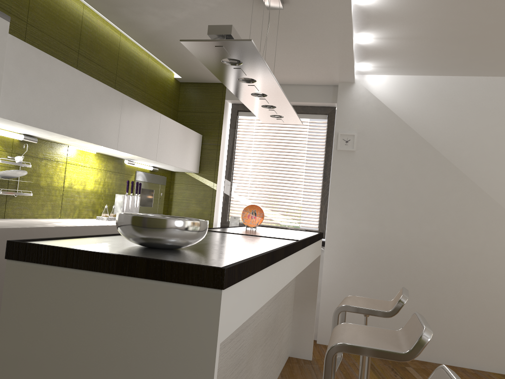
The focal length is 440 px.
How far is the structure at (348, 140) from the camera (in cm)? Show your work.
Edge pixels: (337, 141), (356, 141)
Physical span ≈ 18.7 cm
Apparent span = 356 - 337 = 19 px
Distance = focal length · physical span / apparent span = 440 · 18.7 / 19 = 433.1 cm
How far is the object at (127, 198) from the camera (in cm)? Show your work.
Edge pixels: (127, 180), (126, 212)
Physical span ≈ 27.6 cm
Apparent span = √((127 - 126)² + (212 - 180)²) = 32 px
Distance = focal length · physical span / apparent span = 440 · 27.6 / 32 = 379.5 cm
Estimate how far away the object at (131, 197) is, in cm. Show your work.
Edge pixels: (132, 181), (130, 209)
Physical span ≈ 24.9 cm
Apparent span = √((132 - 130)² + (209 - 181)²) = 28 px
Distance = focal length · physical span / apparent span = 440 · 24.9 / 28 = 391.3 cm
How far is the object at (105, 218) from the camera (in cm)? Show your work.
Edge pixels: (96, 218), (115, 219)
Physical span ≈ 16.0 cm
Apparent span = √((115 - 96)² + (219 - 218)²) = 19 px
Distance = focal length · physical span / apparent span = 440 · 16.0 / 19 = 370.5 cm
